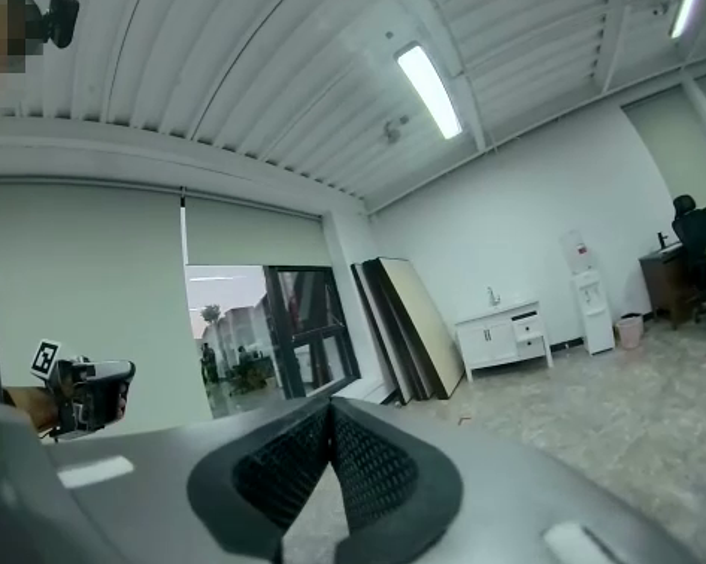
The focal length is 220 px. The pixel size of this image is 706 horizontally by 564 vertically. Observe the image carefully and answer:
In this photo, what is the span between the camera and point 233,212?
2056 millimetres

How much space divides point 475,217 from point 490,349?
1.780 metres

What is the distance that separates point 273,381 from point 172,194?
6.665ft

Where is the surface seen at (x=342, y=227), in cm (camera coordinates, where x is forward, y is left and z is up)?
(311.0, 14.3, 76.6)

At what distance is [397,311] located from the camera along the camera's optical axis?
106.29 inches

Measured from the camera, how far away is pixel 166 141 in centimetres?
133.9

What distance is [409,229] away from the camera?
3.524 metres

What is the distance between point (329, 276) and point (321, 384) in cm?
139.0

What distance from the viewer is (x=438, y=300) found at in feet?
10.829

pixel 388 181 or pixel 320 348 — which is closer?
pixel 320 348

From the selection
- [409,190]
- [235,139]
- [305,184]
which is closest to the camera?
[235,139]

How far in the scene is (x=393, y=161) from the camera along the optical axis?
2.848 metres

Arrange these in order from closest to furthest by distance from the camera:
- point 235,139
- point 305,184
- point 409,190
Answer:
point 235,139 → point 305,184 → point 409,190

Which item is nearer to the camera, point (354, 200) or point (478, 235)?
point (478, 235)

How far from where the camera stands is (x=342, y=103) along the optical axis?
1.740 metres

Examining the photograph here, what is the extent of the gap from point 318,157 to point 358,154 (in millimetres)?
498

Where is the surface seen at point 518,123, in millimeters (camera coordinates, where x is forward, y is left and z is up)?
(2285, -2208, 2082)

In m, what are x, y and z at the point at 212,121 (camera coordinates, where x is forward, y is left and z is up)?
(1.452, 1.144, 1.364)

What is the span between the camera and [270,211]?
246.4 cm

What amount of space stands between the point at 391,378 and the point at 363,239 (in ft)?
6.735

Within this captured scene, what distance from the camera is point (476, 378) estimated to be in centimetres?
258.4

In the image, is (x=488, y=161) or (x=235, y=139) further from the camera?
(x=488, y=161)

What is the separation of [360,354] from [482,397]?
151.3 centimetres
